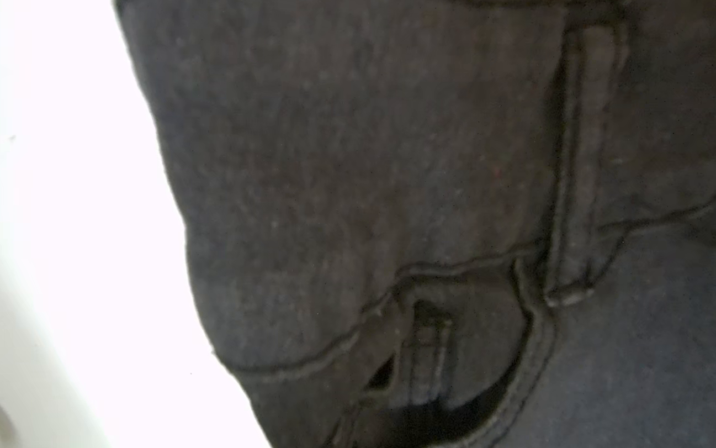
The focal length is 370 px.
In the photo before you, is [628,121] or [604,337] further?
[604,337]

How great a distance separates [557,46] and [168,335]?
0.127 meters

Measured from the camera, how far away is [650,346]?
0.115 m

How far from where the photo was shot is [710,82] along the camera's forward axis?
93 mm

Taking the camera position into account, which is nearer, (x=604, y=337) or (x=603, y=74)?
(x=603, y=74)

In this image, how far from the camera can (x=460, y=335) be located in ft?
0.342

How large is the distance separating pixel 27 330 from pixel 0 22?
8.3cm

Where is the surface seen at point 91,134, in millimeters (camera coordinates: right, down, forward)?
(-69, -21, 92)

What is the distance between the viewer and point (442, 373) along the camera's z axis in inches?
4.16

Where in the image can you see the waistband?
[346, 152]

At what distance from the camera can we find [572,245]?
99mm

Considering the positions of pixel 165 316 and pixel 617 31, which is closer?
pixel 617 31

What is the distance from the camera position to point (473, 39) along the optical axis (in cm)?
7.9

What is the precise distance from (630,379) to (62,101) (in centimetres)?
17.6

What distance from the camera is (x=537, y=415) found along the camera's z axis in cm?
11.5

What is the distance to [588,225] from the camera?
98 millimetres

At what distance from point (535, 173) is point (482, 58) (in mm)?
29

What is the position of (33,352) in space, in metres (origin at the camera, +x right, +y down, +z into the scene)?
(-0.107, 0.039, 0.111)
